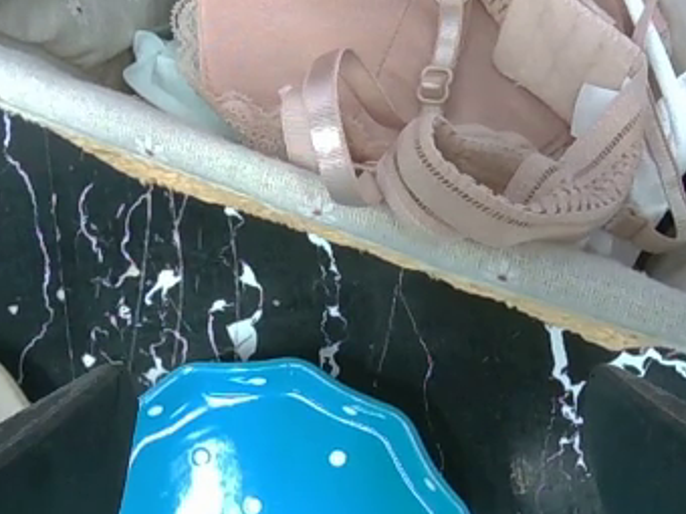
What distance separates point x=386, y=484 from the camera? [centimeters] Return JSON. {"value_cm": 34.8}
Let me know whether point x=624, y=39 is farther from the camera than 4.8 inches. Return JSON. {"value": true}
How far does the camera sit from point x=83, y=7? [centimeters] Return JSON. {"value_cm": 28.7}
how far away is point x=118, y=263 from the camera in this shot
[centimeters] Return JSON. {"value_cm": 39.5}
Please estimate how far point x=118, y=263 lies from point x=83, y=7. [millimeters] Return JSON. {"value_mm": 144}
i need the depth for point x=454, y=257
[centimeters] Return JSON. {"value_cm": 18.9}
